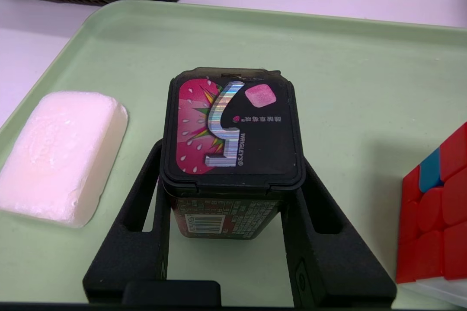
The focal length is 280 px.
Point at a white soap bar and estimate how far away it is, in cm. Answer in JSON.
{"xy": [61, 156], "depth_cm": 16.4}
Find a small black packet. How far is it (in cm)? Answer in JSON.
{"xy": [231, 130], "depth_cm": 9.6}
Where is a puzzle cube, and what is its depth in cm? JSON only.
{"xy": [437, 207], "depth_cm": 10.8}
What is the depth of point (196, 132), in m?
0.096
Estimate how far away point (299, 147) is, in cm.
9.2
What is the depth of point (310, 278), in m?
0.078
